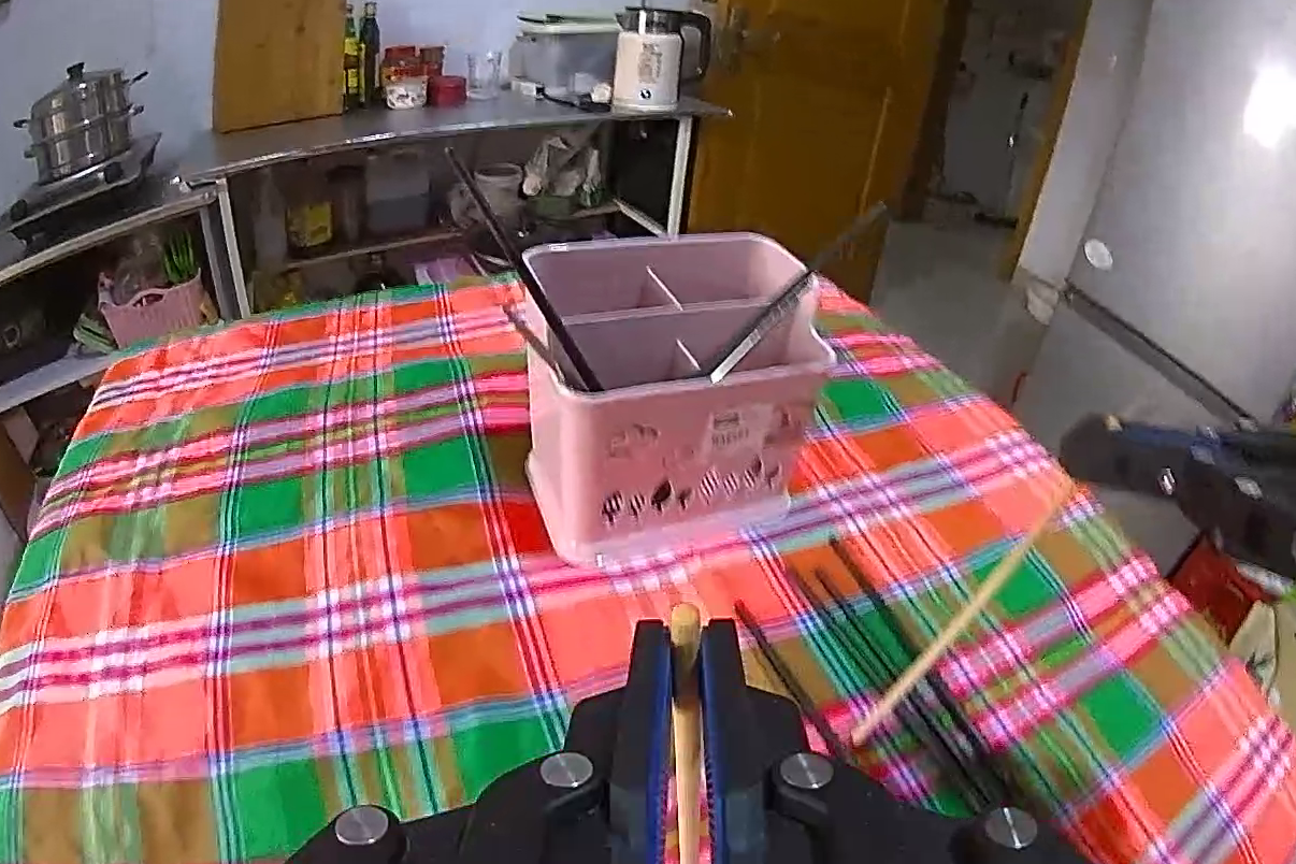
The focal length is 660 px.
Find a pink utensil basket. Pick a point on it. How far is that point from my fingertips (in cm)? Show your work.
Where the fingertips would meet: pixel (688, 641), depth ≈ 13.1 cm
Pink utensil basket: pixel (658, 461), depth ≈ 33.0 cm
Forward = object depth - fingertip depth = 33.0 - 13.1 = 19.9 cm
Right of the fingertips ≈ -1.6 cm
Down from the fingertips ≈ -3.8 cm
Total distance = sqrt(forward^2 + right^2 + down^2) = sqrt(19.9^2 + (-1.6)^2 + (-3.8)^2) = 20.3 cm
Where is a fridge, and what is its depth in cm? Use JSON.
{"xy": [1208, 282], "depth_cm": 82.6}
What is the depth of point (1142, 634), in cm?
34.8
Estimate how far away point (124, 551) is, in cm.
29.1
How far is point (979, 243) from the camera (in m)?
3.249
